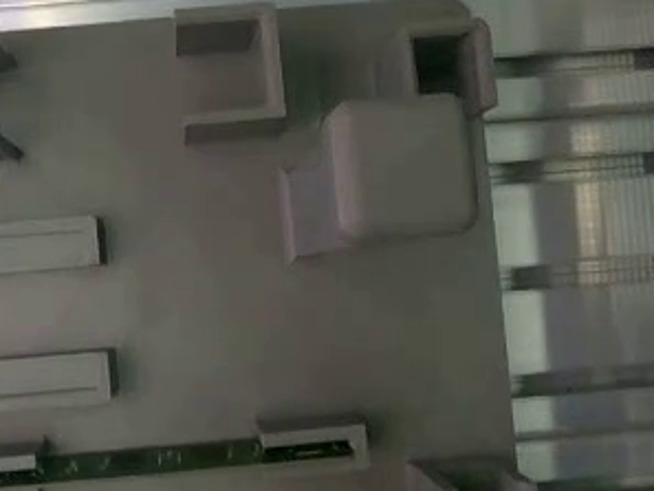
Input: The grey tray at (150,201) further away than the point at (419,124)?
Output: yes
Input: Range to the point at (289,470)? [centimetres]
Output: 29.4 centimetres
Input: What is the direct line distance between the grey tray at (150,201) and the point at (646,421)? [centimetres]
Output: 20.1 centimetres
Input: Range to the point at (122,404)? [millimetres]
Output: 305 millimetres
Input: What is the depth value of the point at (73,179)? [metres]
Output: 0.304 metres
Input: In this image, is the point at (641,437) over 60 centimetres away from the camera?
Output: no
